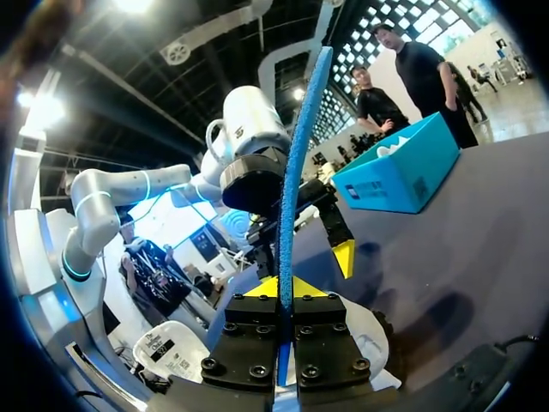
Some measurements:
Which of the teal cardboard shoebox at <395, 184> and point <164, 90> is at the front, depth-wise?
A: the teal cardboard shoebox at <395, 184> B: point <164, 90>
A
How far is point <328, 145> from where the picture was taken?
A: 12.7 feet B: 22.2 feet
B
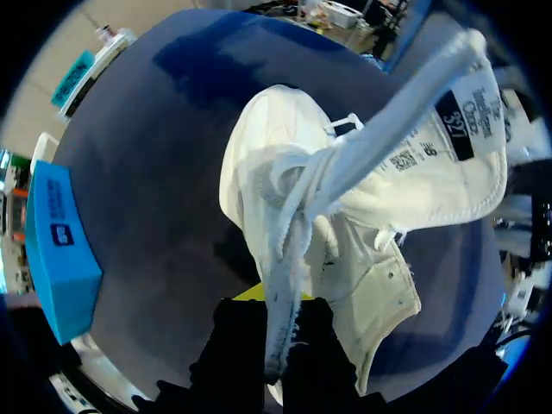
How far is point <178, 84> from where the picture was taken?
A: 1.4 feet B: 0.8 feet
B
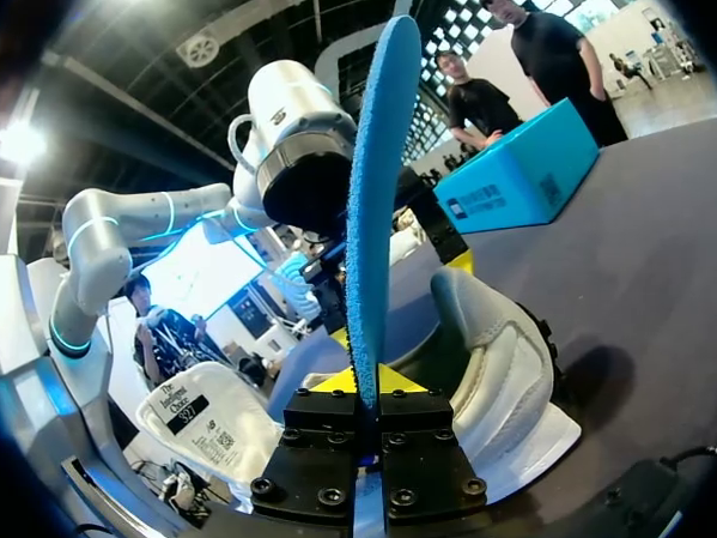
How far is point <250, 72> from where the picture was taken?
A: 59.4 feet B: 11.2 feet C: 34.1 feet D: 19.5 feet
B
